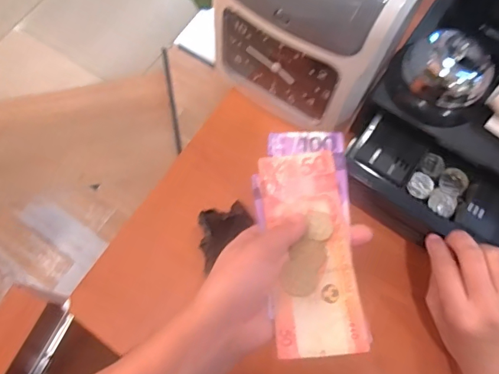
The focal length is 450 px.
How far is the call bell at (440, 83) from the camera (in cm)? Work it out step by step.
Edge pixels: (469, 36), (411, 115)
Real size ≈ 9.5 cm
Size in the image = √((469 - 411)² + (115 - 36)²) = 98 px
Depth = focal length · real size / size in the image = 450 · 9.5 / 98 = 43.6 cm
